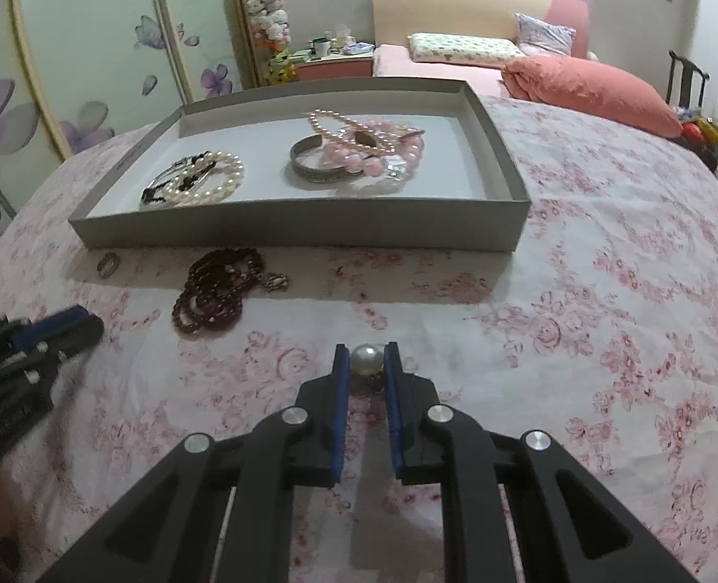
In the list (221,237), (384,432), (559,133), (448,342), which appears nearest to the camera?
(384,432)

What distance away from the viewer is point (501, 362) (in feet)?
0.408

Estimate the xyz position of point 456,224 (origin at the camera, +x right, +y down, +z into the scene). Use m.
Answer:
(0.047, -0.032, 0.146)

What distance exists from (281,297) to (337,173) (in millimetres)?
96

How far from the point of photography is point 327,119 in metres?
0.275

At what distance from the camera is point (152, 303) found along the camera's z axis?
0.160 metres

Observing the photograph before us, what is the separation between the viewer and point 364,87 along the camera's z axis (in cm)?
27.1

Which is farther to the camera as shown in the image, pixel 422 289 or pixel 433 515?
pixel 422 289

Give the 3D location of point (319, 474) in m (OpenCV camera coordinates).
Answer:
(-0.009, 0.043, 0.067)

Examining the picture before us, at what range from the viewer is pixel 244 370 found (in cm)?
13.3

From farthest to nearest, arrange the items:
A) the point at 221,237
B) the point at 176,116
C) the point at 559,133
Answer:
the point at 176,116 → the point at 559,133 → the point at 221,237

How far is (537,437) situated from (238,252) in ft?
0.539

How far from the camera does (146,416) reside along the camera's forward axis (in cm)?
11.9

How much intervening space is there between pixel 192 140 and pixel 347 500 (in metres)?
0.359

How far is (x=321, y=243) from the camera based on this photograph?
0.168 metres

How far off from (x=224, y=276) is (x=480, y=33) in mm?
2218

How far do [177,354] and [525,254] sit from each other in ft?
0.623

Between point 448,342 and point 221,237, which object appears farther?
point 221,237

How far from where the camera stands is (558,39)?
4.058 ft

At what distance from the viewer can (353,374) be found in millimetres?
126

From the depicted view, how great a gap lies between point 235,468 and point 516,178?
0.580 feet

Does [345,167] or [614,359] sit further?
[345,167]

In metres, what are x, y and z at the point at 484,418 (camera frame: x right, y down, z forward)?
(0.048, 0.050, 0.111)
